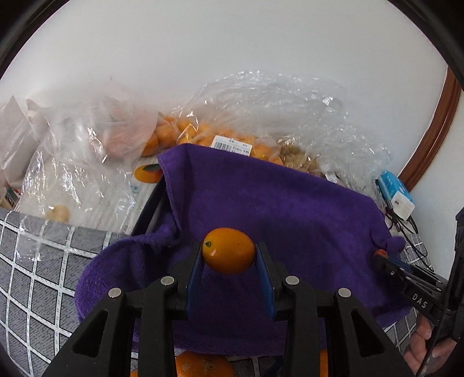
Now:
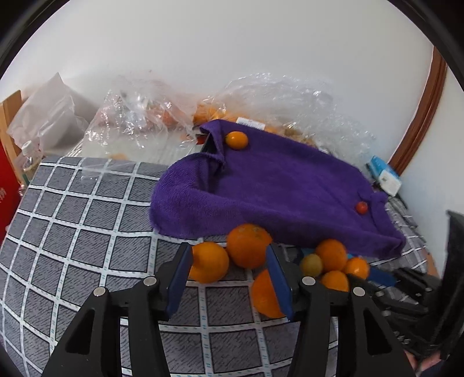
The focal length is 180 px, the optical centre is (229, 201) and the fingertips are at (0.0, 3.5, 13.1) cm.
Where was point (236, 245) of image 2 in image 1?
out of view
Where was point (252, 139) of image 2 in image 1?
[233, 171]
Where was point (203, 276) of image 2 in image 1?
out of view
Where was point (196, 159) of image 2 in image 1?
[124, 247]
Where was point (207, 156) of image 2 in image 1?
[140, 242]
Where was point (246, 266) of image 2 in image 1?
out of view
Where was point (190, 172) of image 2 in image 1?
[110, 276]
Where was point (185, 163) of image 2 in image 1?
[105, 261]
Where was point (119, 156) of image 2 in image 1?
[59, 211]
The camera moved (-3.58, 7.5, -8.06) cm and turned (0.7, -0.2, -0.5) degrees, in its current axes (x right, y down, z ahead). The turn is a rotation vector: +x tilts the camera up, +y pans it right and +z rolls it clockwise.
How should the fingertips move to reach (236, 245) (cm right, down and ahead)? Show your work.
Match in image 1: out of view, so can't triangulate
Depth by eye ≈ 14.1 cm
Right of the camera ≈ 0.6 cm
Down from the camera ≈ 3.6 cm
Offset = (right, down, depth) - fingertips = (0.6, 3.6, 14.1) - (0.0, 3.5, 13.1) = (0.6, 0.1, 1.0) cm
Between the fingers? maybe
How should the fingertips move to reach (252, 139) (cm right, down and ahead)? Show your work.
Match in image 1: (233, 171)
Lens distortion: too large to triangulate
Depth by eye ≈ 30.3 cm
Right of the camera ≈ 4.2 cm
Down from the camera ≈ -11.1 cm
Offset = (right, down, depth) - fingertips = (4.2, -11.1, 30.3) - (0.0, 3.5, 13.1) = (4.2, -14.6, 17.2) cm
Between the fingers? no
